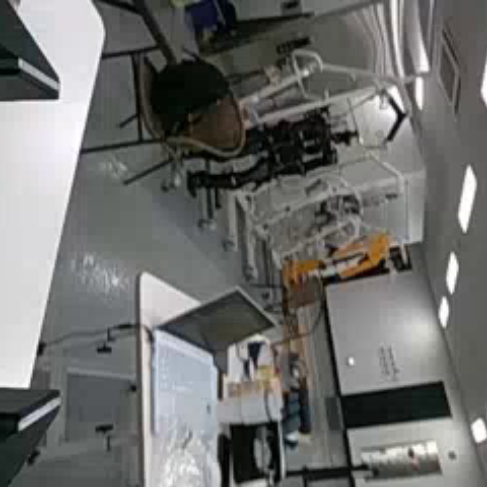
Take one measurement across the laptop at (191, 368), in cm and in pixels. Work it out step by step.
Physical size ≈ 36.7 cm
Edge pixels: (158, 430), (236, 288)
Apparent size = √((236 - 158)² + (430 - 288)²) = 162 px
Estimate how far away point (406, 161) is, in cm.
701.6
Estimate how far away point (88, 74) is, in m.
0.81
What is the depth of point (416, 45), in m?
5.88
